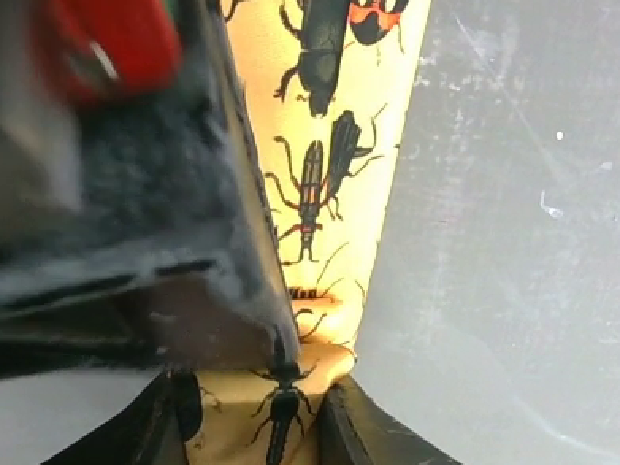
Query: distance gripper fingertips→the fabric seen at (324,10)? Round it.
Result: Around 8 cm, I'd say.
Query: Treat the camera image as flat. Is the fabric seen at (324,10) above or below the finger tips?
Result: In the camera image, the fabric seen at (324,10) is above the finger tips.
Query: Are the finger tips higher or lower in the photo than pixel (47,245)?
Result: The finger tips are lower in the photo.
